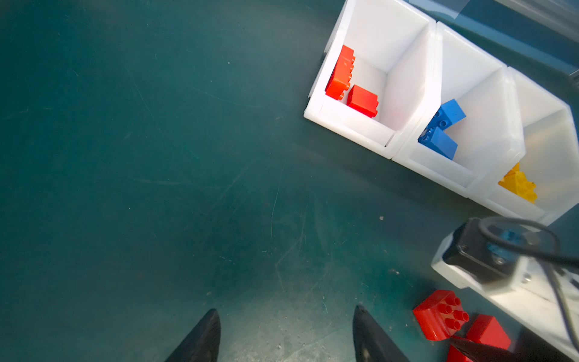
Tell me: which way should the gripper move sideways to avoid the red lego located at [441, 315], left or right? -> Left.
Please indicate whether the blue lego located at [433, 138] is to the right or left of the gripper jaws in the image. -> Right.
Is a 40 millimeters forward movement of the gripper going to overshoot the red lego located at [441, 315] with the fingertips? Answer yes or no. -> No.
